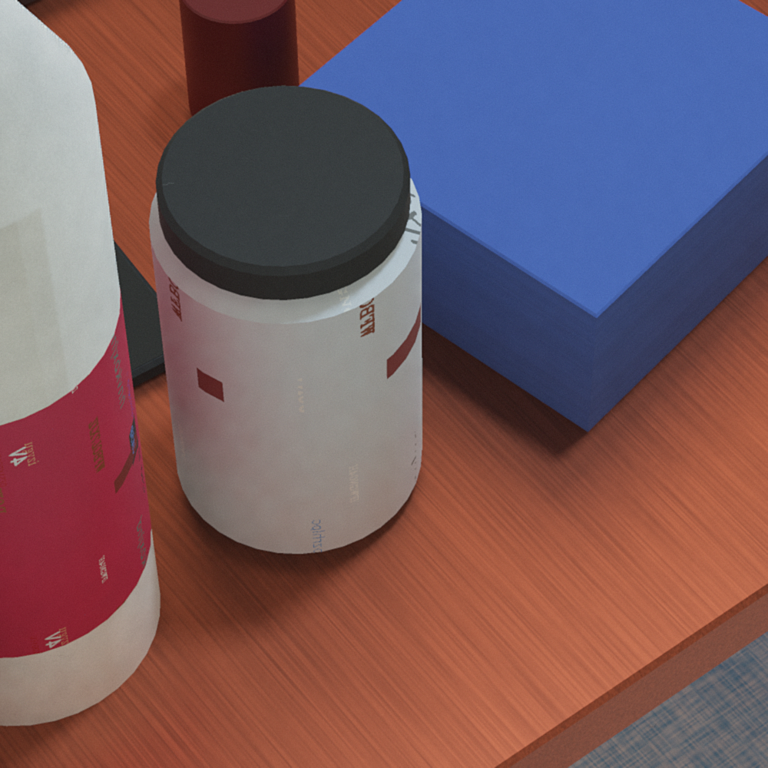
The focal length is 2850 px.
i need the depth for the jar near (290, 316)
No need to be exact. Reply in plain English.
About 84 centimetres.
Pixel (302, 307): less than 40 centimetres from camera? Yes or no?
no
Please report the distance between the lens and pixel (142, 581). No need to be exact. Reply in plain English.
Estimated at 89 centimetres.
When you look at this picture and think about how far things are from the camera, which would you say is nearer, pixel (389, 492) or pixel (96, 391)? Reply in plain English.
Closer: pixel (96, 391)
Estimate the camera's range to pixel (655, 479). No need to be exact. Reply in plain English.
96 centimetres from the camera.
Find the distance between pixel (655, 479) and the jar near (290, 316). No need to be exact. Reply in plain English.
It's about 18 centimetres.
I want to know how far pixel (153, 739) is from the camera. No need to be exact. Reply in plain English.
Estimated at 90 centimetres.
